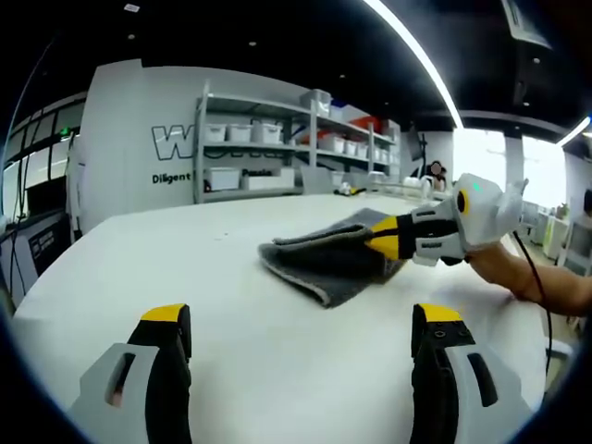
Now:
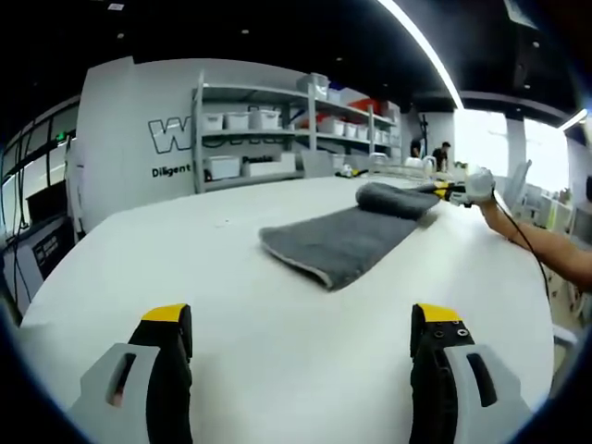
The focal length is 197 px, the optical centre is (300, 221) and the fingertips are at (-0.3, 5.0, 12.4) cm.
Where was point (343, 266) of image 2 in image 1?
[341, 284]
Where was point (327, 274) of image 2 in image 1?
[325, 291]
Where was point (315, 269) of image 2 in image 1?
[313, 286]
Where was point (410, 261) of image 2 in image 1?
[407, 281]
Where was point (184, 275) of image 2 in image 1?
[183, 283]
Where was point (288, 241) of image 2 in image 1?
[286, 257]
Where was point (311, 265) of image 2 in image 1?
[309, 281]
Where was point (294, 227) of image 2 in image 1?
[292, 243]
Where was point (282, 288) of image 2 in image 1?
[280, 302]
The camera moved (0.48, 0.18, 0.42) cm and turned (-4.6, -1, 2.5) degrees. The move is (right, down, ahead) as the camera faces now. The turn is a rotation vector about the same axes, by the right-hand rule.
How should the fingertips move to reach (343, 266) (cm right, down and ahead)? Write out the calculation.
Match in image 1: (341, 284)
Lens distortion: small
Corrected for the turn = (341, 284) rotated by (4.6, 1, -2.5) degrees = (346, 265)
Disparity in x = 346 - 343 = 3 px, too small to triangulate
Estimated depth ≈ 21.5 cm
Right of the camera ≈ 4.9 cm
Down from the camera ≈ 5.1 cm
From the fingertips = (right, down, depth) - fingertips = (4.9, 5.1, 21.5) - (-0.3, 5.0, 12.4) = (5.2, 0.1, 9.1) cm
If I closed now, would that point be between the fingertips? no
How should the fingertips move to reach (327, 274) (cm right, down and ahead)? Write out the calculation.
Match in image 1: (325, 291)
Lens distortion: small
Corrected for the turn = (325, 291) rotated by (4.6, 1, -2.5) degrees = (330, 273)
Disparity in x = 330 - 327 = 3 px, too small to triangulate
Estimated depth ≈ 19.9 cm
Right of the camera ≈ 2.9 cm
Down from the camera ≈ 5.5 cm
From the fingertips = (right, down, depth) - fingertips = (2.9, 5.5, 19.9) - (-0.3, 5.0, 12.4) = (3.2, 0.5, 7.5) cm
If I closed now, would that point be between the fingertips? no
